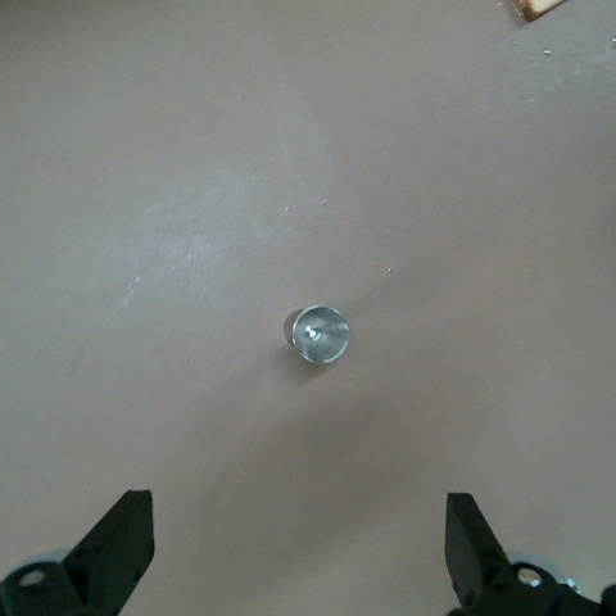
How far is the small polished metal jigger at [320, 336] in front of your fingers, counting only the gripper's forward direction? Roughly 25.9 centimetres ahead of the tips.
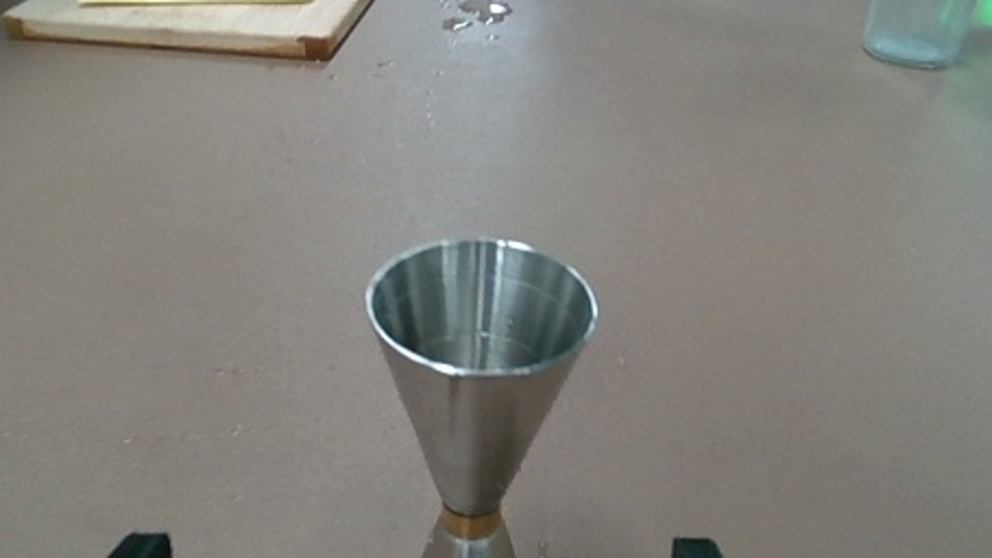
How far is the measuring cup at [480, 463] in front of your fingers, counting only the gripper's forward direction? Roughly 1.8 centimetres ahead of the tips.
